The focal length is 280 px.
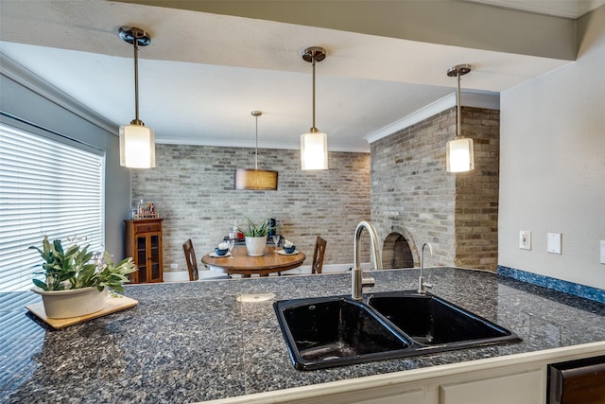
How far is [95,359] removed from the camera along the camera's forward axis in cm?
84

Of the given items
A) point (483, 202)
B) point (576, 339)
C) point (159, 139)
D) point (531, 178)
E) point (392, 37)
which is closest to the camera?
point (576, 339)

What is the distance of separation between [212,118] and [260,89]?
127 cm

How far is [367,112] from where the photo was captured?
3.45m

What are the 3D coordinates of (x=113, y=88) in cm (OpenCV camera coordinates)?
(-184, -110, 271)

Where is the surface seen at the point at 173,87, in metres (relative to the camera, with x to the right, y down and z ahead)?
(-1.25, -1.11, 2.70)

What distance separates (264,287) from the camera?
1564 millimetres

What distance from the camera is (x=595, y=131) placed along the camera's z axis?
1369mm

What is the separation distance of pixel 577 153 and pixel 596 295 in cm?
71

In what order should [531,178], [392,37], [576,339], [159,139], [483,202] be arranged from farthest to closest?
[159,139]
[483,202]
[531,178]
[392,37]
[576,339]

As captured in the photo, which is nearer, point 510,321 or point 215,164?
point 510,321

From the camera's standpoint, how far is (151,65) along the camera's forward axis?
2240 millimetres

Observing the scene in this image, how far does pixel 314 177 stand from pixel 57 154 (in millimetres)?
3809

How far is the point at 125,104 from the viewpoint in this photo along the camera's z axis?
3195 millimetres

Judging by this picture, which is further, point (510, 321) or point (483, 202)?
point (483, 202)

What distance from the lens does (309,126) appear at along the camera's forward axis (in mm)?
4047

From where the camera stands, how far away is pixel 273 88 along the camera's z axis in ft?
8.90

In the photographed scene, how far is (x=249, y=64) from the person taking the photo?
154 centimetres

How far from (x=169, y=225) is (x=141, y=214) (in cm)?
55

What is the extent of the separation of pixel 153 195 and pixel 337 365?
16.1 ft

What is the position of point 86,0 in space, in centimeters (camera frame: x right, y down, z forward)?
(-80, -74, 103)

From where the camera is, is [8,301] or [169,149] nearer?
[8,301]

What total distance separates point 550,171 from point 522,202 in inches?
9.7
